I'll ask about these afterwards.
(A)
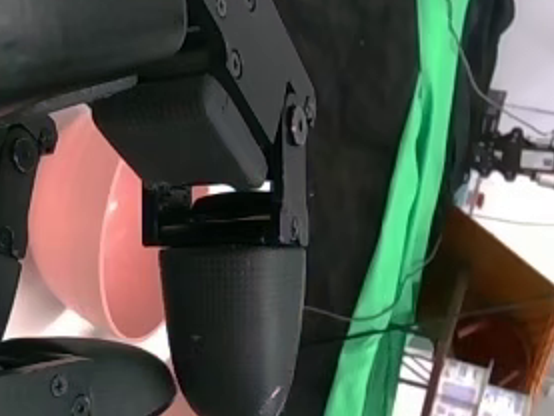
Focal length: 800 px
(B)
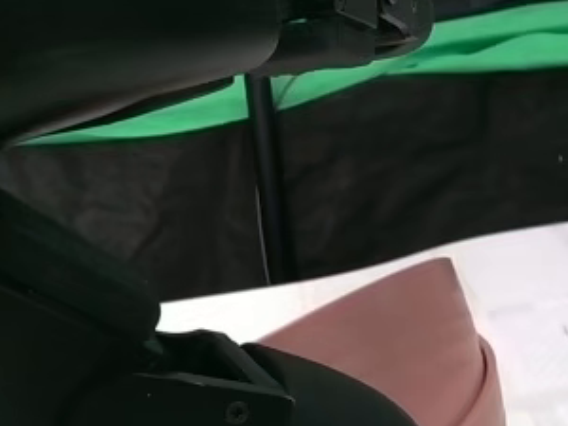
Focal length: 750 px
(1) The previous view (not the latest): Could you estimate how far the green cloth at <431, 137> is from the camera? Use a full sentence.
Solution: The distance between the lens and the green cloth at <431, 137> is 0.99 m.
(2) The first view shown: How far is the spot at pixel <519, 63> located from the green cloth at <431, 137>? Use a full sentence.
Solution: Measured point to point, the spot at pixel <519, 63> and the green cloth at <431, 137> are 1.08 m apart.
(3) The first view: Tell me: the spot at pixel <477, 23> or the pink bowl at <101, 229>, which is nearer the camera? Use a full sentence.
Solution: The spot at pixel <477, 23> and the pink bowl at <101, 229> differ in depth, and the closer of them is the pink bowl at <101, 229>.
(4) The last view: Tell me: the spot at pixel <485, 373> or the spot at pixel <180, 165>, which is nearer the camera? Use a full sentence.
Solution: Of the spot at pixel <485, 373> and the spot at pixel <180, 165>, nearest the camera position is the spot at pixel <485, 373>.
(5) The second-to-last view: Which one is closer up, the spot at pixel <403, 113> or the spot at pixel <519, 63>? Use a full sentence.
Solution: Depth-wise, of the spot at pixel <403, 113> and the spot at pixel <519, 63>, the nearer is the spot at pixel <403, 113>.
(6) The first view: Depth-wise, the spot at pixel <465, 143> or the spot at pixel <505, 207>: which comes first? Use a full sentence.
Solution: Comparing how far the spot at pixel <465, 143> and the spot at pixel <505, 207> are from the camera, the nearer is the spot at pixel <465, 143>.
